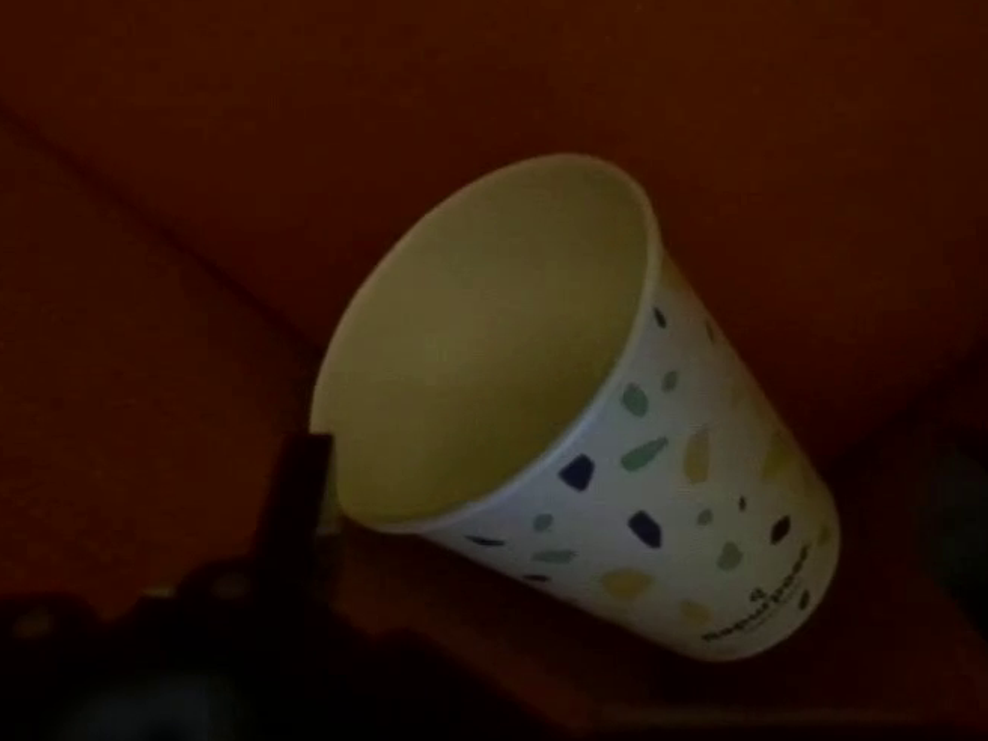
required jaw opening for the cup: 7.5 centimetres.
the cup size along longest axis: 12.0 centimetres.
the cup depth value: 22.4 centimetres.
